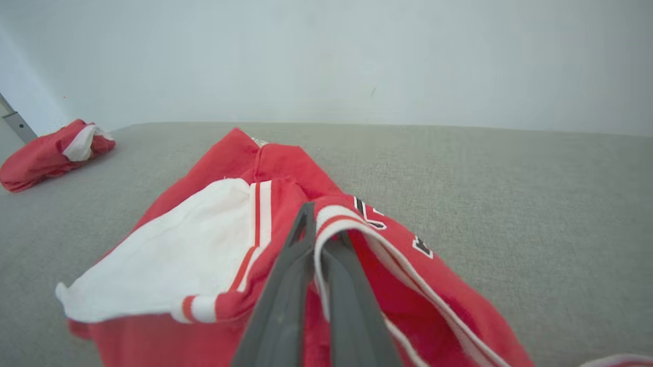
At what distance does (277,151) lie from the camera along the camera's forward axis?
26.0 cm

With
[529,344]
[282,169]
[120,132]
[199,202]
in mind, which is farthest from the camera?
[120,132]

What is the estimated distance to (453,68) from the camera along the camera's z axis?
433mm

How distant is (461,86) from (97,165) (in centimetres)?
61.1

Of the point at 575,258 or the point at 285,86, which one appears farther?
the point at 285,86

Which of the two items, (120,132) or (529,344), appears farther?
(120,132)

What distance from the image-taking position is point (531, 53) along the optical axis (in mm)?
384

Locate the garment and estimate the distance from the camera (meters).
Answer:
(204, 254), 0.177 meters

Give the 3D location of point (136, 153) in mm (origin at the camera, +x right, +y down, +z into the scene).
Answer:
(-288, -76, 373)

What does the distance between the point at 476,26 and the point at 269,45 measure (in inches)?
14.95

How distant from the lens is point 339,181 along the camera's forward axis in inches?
9.97

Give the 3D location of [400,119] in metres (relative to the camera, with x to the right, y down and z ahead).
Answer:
(0.151, -0.174, 0.513)

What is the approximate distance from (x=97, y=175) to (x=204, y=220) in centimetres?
26.0

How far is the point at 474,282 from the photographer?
6.19 inches

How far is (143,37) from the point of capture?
58.9cm

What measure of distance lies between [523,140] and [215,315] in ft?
1.173

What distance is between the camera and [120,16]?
57.3 cm

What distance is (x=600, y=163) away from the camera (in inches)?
9.29
